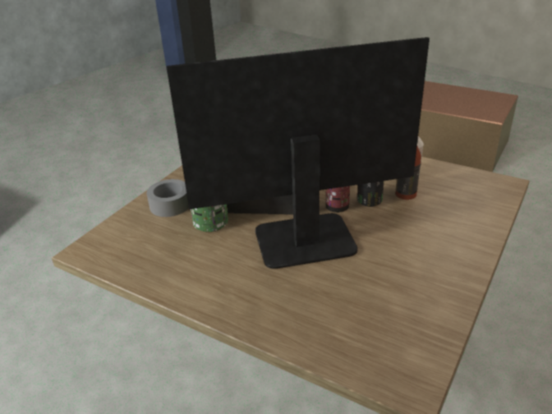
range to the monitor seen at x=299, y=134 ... 1.1 metres
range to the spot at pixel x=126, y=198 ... 2.8 metres
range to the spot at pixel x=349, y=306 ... 1.1 metres
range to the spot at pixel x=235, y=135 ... 1.1 metres
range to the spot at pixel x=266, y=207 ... 1.4 metres
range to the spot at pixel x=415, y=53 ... 1.1 metres
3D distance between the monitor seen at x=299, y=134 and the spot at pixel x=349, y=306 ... 0.4 metres
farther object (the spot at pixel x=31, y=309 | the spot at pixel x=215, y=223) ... The spot at pixel x=31, y=309
